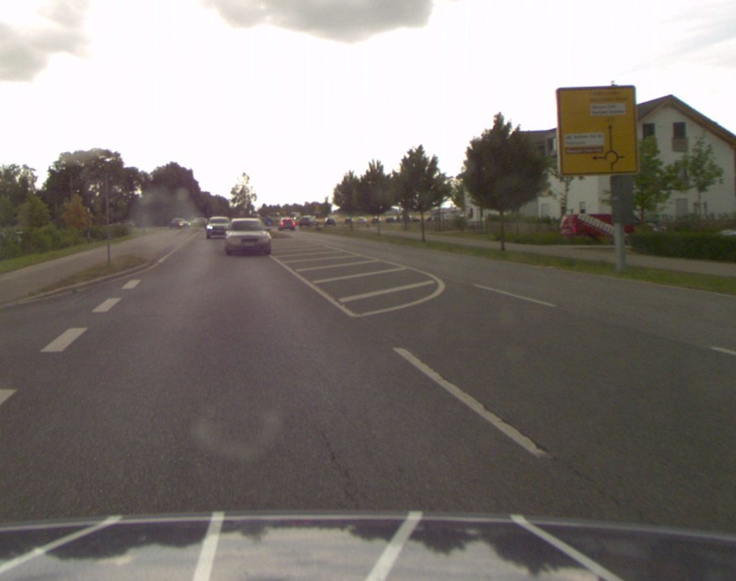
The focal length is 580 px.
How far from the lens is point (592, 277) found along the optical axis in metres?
17.1

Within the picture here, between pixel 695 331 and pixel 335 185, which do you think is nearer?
pixel 695 331

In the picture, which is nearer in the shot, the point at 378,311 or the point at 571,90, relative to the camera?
the point at 378,311

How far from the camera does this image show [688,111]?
4964cm

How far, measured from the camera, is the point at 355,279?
1489cm

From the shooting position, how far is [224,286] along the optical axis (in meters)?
13.2

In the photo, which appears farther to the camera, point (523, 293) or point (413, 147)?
point (413, 147)

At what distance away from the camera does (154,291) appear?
1214cm

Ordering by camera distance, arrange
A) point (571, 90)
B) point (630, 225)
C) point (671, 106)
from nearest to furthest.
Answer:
point (571, 90)
point (630, 225)
point (671, 106)

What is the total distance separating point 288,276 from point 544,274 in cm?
684

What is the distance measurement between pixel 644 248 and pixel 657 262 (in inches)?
156

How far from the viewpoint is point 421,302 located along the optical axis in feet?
36.9

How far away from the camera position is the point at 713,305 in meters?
12.1

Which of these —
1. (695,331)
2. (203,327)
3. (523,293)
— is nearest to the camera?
(203,327)

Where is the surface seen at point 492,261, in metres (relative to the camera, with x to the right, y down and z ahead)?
(3.88, -1.09, 21.67)

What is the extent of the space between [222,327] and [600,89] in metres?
16.4

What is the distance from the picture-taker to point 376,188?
53.0 m

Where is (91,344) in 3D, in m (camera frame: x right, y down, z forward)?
(-3.64, 0.75, 7.16)

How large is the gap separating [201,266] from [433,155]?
2808 cm

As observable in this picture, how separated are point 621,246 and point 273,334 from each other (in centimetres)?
3214

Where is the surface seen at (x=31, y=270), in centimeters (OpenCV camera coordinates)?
(-1198, -59, 1866)

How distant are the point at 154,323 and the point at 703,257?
2525 centimetres

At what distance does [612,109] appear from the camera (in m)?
20.3
